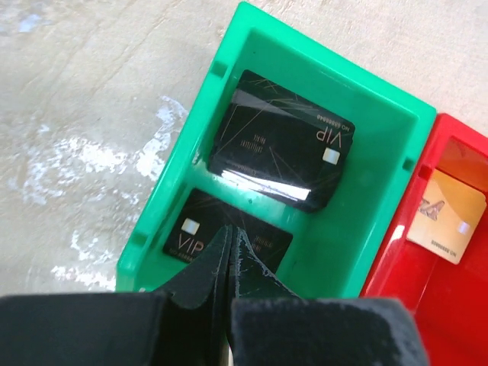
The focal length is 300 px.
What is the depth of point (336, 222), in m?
0.19
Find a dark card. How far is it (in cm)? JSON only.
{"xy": [282, 146], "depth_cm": 20.0}
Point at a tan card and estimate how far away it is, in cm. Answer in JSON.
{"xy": [451, 209], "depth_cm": 22.3}
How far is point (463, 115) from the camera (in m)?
0.25
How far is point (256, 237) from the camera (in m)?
0.23
